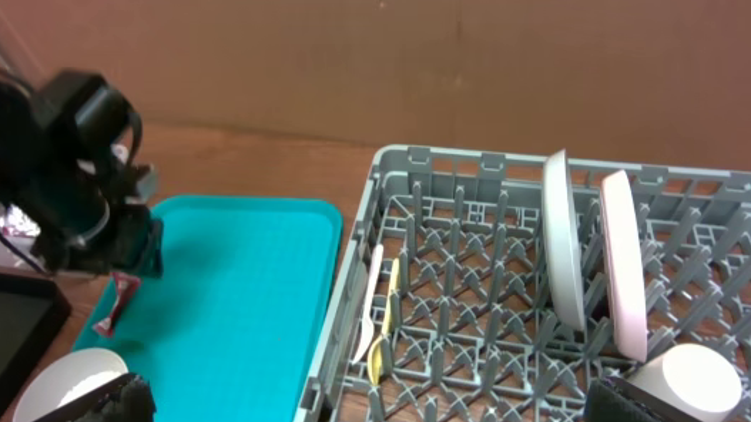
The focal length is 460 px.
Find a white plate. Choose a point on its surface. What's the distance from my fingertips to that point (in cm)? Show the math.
Where the fingertips would meet: at (366, 401), depth: about 9.5 cm
White plate: at (560, 218), depth: about 39.2 cm
Ahead = object depth - fingertip depth = 39.2 - 9.5 = 29.7 cm
Right of the fingertips: about 16.4 cm
Down from the fingertips: about -4.5 cm
Straight-line distance = sqrt(ahead^2 + right^2 + down^2) = sqrt(29.7^2 + 16.4^2 + (-4.5)^2) = 34.2 cm
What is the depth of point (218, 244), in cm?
66.1
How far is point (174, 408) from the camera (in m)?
0.516
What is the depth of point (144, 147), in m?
0.824
